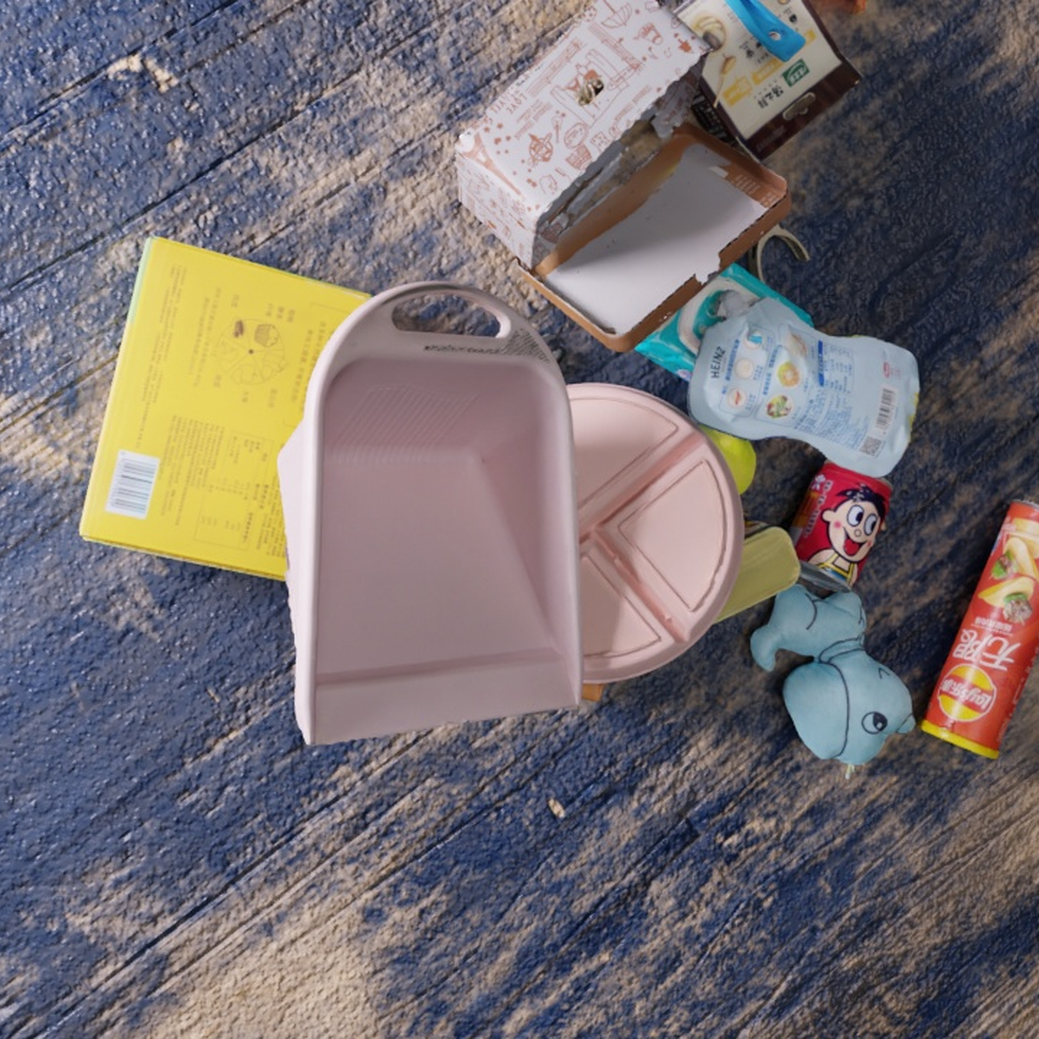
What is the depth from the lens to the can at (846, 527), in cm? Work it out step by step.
Edge pixels: (864, 475), (809, 587)
Real size across the line of sight ≈ 10.2 cm
Size in the image = √((864 − 809)² + (587 − 475)²) = 125 px
Focal length ≈ 1320 px
Distance = focal length × real size / size in the image = 1320 × 10.2 / 125 = 107.7 cm
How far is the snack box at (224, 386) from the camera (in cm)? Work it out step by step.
Edge pixels: (257, 262), (178, 560)
Real size across the line of sight ≈ 21.4 cm
Size in the image = √((257 − 178)² + (560 − 262)²) = 308 px
Distance = focal length × real size / size in the image = 1320 × 21.4 / 308 = 91.7 cm
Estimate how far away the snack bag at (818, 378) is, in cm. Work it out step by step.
Edge pixels: (699, 348), (914, 420)
Real size across the line of sight ≈ 17.3 cm
Size in the image = √((914 − 699)² + (420 − 348)²) = 227 px
Distance = focal length × real size / size in the image = 1320 × 17.3 / 227 = 100.6 cm
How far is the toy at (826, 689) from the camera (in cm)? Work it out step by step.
Edge pixels: (780, 592), (876, 756)
Real size across the line of sight ≈ 15.9 cm
Size in the image = √((876 − 780)² + (756 − 592)²) = 190 px
Distance = focal length × real size / size in the image = 1320 × 15.9 / 190 = 110.5 cm
